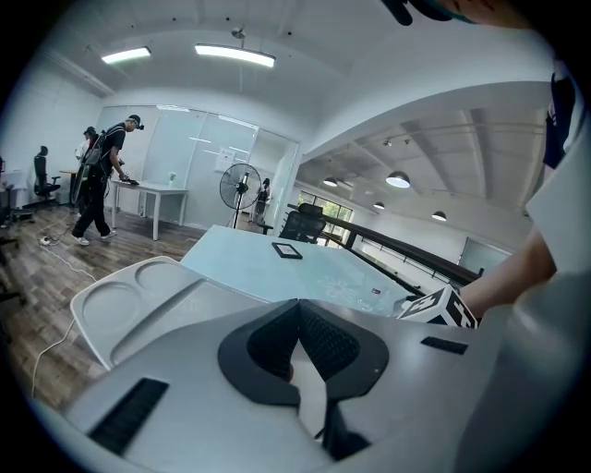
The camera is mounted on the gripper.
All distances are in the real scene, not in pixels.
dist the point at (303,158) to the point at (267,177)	1.40 m.
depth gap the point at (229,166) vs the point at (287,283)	2.19 m.
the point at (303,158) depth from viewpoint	3.30 m.
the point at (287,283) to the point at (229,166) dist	3.06 m.
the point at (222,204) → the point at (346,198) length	4.98 m.
